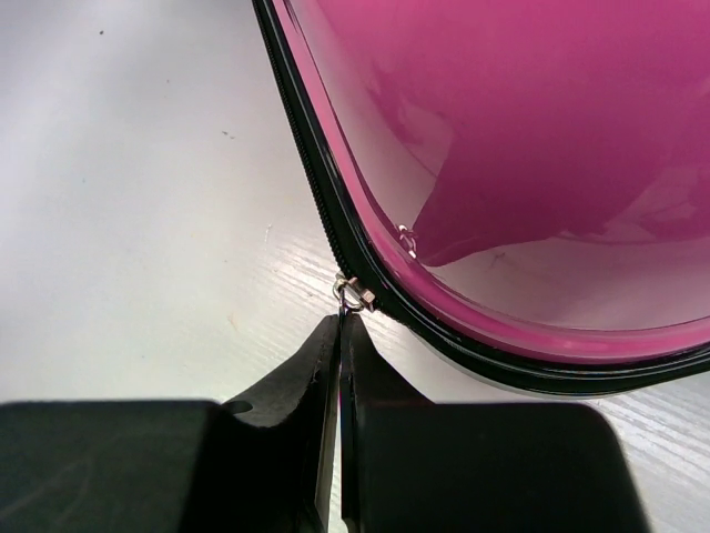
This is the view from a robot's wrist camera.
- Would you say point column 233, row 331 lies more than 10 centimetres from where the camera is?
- yep
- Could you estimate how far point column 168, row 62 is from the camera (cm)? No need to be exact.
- 36 centimetres
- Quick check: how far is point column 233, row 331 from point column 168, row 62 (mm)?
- 243 millimetres
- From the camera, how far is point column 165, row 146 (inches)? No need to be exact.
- 13 inches
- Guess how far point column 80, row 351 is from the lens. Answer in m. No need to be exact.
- 0.30 metres
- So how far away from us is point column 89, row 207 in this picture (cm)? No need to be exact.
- 33 centimetres
